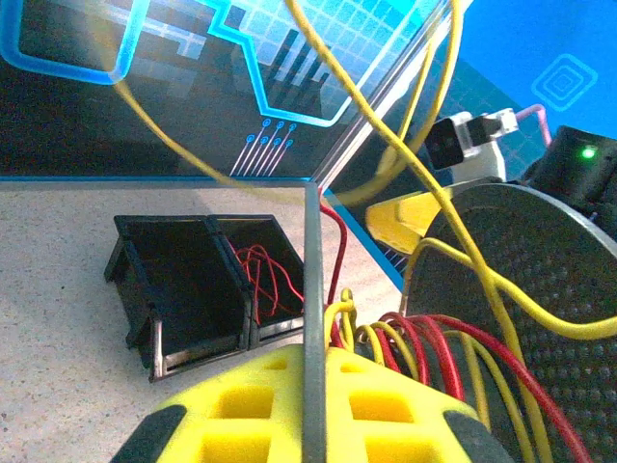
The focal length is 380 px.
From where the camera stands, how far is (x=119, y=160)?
22.60 inches

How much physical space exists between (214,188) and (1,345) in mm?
415

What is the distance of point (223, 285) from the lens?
47.0 cm

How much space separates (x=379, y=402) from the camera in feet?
0.236

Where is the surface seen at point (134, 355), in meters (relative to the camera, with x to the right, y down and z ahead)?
(-0.190, 0.136, 0.407)

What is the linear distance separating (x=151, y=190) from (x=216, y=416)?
59.2 centimetres

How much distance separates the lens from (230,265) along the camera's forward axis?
0.468 metres

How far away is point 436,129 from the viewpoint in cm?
33.0

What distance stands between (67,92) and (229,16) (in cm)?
22.9

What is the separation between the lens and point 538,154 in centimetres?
68.1

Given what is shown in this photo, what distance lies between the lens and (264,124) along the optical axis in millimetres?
712

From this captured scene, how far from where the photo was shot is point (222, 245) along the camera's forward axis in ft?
1.588

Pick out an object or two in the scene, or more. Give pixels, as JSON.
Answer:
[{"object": "cables", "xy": [445, 197]}]

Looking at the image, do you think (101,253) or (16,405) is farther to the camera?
(101,253)

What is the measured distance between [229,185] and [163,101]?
0.224 metres

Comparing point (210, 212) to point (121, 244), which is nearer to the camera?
point (121, 244)

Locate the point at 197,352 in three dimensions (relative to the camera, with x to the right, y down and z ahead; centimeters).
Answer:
(-12.1, 13.3, 40.8)

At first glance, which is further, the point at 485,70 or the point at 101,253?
the point at 485,70
